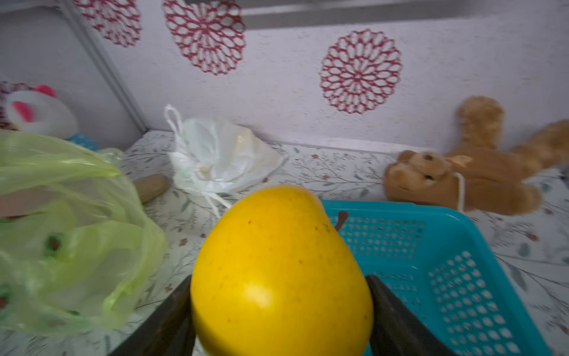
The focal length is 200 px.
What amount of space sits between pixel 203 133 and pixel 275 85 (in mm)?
221

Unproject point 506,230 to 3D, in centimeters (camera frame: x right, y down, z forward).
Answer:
(39.4, 9.3, 34.8)

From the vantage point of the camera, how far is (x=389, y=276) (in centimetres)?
33.0

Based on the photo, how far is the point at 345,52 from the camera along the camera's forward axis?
17.11 inches

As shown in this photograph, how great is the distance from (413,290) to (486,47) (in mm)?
426

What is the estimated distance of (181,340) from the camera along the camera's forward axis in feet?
0.255

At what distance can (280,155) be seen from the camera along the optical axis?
0.534 m

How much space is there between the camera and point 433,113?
0.460 m

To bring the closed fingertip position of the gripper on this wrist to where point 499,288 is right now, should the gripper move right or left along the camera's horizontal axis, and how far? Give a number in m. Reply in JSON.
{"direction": "right", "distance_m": 0.239}

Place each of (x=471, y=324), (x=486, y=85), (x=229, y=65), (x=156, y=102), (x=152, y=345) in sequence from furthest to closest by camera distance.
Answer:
(x=156, y=102) > (x=229, y=65) > (x=486, y=85) > (x=471, y=324) > (x=152, y=345)

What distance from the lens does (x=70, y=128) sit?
0.504 meters

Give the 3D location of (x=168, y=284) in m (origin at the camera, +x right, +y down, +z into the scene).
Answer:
(-0.203, 0.183, 0.355)

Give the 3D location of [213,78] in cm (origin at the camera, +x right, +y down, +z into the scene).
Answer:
(-19.3, -25.4, 56.2)

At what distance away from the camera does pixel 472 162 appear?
1.166 ft

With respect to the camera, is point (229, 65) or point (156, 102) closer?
point (229, 65)

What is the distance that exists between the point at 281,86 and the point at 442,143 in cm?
42.7

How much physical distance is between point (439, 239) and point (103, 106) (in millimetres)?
930

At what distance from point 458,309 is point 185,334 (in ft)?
1.132

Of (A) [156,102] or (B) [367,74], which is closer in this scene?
(B) [367,74]

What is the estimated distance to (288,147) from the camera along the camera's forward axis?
583mm

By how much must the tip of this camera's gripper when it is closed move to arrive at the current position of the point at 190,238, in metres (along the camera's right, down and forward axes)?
(-0.191, 0.074, 0.318)

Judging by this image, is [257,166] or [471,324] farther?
[257,166]

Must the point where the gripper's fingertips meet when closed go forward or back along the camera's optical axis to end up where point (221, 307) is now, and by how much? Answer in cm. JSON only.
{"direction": "back", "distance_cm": 3.0}

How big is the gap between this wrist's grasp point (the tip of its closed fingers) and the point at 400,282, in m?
0.318

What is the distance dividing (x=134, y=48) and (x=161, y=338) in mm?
737

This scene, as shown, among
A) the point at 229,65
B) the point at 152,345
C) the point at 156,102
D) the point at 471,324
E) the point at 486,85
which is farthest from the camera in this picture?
the point at 156,102

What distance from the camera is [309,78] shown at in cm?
49.0
